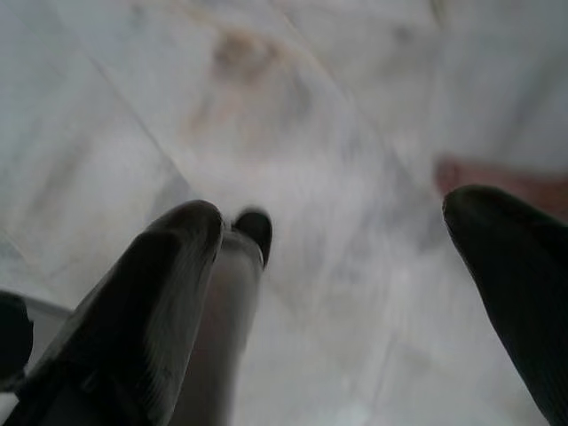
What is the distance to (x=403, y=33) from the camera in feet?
2.055

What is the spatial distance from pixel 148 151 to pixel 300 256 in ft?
1.078

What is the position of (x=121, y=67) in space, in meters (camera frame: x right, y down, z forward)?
(-0.291, -0.254, 0.636)

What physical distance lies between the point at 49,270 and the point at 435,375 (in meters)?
0.722

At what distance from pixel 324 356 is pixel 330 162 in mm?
346

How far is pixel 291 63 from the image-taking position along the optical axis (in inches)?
24.81

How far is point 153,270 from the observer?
66 mm

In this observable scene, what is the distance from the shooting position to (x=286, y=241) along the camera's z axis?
63.5cm

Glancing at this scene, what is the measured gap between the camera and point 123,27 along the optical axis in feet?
2.084

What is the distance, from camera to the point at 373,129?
0.628 metres

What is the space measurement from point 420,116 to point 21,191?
723 millimetres

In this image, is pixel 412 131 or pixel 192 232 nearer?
pixel 192 232

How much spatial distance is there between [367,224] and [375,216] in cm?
1.9

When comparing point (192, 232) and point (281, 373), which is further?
point (281, 373)

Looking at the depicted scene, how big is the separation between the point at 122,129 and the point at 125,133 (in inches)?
0.40

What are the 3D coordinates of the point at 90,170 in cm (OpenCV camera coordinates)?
(-34.6, -7.0, 63.9)

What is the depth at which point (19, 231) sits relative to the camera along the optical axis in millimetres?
644

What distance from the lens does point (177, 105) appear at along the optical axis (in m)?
0.636

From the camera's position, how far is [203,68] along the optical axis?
0.634 m

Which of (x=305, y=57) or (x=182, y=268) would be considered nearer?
(x=182, y=268)

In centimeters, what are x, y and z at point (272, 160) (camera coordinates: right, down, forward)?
(-2.2, -8.8, 63.3)
